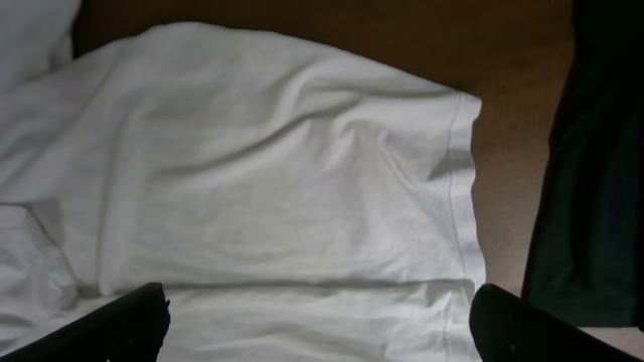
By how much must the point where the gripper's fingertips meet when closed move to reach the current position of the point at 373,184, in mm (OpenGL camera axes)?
(52, 31, -213)

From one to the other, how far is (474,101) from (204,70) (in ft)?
0.834

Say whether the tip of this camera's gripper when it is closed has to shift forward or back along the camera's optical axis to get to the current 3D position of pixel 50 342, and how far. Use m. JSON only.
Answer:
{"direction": "back", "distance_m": 0.035}

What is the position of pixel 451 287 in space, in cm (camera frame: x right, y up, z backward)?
(12.5, -10.1, -30.7)

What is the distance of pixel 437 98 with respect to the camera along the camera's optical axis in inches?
11.57

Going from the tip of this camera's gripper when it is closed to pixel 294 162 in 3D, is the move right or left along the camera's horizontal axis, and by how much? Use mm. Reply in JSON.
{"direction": "left", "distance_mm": 24}

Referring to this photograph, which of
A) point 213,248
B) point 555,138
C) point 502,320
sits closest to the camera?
point 502,320

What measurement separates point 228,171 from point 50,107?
0.206 m

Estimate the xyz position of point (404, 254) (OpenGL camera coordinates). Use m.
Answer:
(0.081, -0.071, -0.310)

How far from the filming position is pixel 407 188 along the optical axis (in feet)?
0.998

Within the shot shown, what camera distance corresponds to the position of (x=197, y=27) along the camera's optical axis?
31.4 centimetres

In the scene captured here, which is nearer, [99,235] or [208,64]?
[208,64]

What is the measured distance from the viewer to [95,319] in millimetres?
69

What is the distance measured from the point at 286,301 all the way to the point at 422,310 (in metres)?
0.133

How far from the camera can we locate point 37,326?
0.364 m

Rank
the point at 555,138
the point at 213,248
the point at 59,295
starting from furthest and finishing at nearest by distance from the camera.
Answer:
the point at 59,295 → the point at 213,248 → the point at 555,138

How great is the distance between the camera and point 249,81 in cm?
31.3

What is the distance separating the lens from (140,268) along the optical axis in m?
0.344

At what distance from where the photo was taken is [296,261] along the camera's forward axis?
323 mm

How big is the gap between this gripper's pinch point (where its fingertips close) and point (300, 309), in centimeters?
25.1

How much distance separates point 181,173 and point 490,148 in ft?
0.971

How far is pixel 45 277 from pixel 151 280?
12.6cm

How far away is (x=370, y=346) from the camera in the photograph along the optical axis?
32.2 cm

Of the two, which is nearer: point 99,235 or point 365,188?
point 365,188

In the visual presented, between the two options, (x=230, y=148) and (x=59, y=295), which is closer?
(x=230, y=148)

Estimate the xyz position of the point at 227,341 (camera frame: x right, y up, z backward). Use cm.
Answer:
(-9.5, -16.8, -33.9)

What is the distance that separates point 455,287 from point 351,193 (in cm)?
13.2
